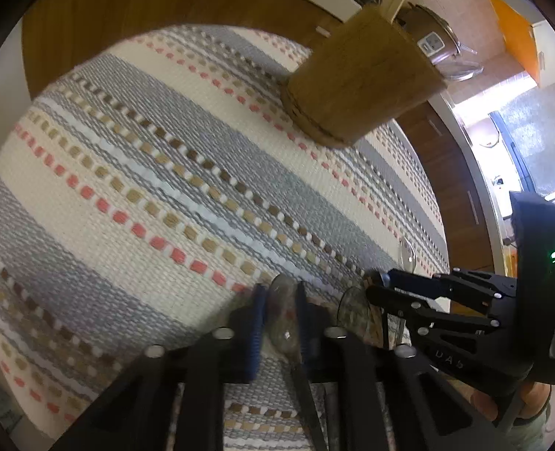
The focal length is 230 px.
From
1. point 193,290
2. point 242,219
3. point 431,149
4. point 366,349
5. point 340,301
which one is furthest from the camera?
point 431,149

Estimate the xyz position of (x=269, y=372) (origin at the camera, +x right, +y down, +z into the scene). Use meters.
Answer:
(-0.005, 0.091, 0.119)

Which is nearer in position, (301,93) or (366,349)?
(366,349)

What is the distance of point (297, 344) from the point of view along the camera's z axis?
127 millimetres

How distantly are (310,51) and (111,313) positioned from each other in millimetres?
355

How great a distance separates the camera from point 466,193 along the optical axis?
70.4 centimetres

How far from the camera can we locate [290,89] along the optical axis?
0.174 metres

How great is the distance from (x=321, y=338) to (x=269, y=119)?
0.533 ft

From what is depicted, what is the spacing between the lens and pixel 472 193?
0.680 metres

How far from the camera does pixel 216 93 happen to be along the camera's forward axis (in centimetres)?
15.0

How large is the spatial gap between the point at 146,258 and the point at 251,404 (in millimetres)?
106

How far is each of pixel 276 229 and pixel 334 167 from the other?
0.091m

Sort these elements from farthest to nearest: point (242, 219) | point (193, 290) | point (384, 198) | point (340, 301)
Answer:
point (384, 198) → point (340, 301) → point (242, 219) → point (193, 290)

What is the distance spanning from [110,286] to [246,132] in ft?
0.442

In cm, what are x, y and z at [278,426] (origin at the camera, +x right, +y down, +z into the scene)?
(0.0, 13.6, 10.9)

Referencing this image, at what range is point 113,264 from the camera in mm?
91

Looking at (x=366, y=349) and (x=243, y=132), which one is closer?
(x=366, y=349)

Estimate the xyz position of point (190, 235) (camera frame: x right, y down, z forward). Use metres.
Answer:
(-0.048, 0.005, 0.118)

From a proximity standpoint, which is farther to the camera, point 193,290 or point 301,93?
point 301,93

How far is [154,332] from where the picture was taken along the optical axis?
0.093 metres

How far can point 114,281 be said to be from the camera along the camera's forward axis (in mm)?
90

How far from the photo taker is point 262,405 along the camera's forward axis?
0.110 meters
